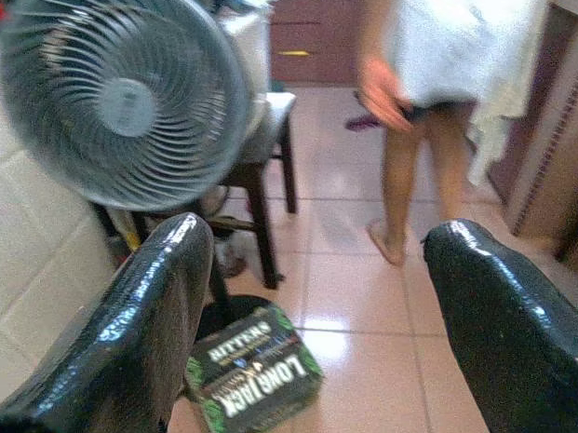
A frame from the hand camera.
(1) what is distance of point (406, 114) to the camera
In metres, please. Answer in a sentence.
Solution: The depth is 0.751 metres.
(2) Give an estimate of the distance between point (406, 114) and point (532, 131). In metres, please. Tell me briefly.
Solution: ~0.520 metres
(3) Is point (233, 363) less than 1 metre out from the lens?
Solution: Yes
